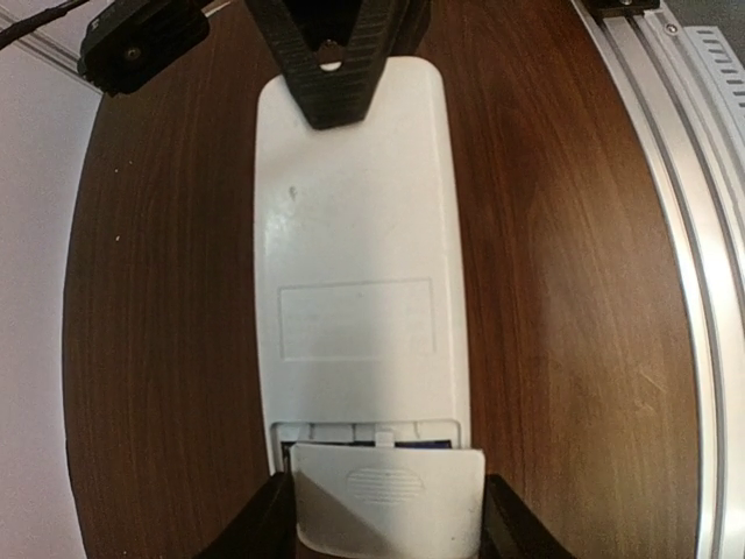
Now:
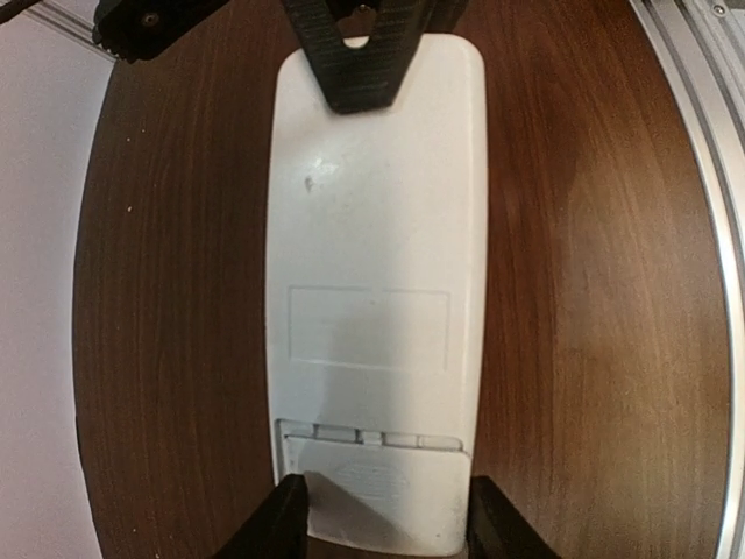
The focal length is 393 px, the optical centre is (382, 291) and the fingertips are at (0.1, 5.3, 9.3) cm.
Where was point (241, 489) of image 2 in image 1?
[228, 506]
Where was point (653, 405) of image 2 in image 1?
[619, 407]
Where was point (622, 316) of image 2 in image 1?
[583, 323]
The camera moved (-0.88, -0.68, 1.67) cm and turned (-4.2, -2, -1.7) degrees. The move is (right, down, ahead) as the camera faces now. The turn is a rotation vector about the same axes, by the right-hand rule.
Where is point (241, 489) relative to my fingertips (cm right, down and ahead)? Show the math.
In image 1: (228, 506)
Lens distortion: too large to triangulate
Estimated depth ≈ 29.1 cm
Right of the camera ≈ -12.0 cm
Down from the camera ≈ 16.9 cm
Offset = (right, down, depth) − fingertips = (-12.0, 16.9, 29.1) − (0.1, 5.3, 9.3) = (-12.1, 11.6, 19.8) cm
Between the fingers? no
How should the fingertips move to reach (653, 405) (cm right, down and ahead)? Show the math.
In image 1: (619, 407)
Lens distortion: too large to triangulate
Estimated depth ≈ 18.7 cm
Right of the camera ≈ 16.0 cm
Down from the camera ≈ 6.7 cm
Offset = (right, down, depth) − fingertips = (16.0, 6.7, 18.7) − (0.1, 5.3, 9.3) = (15.9, 1.4, 9.4) cm
Between the fingers? no
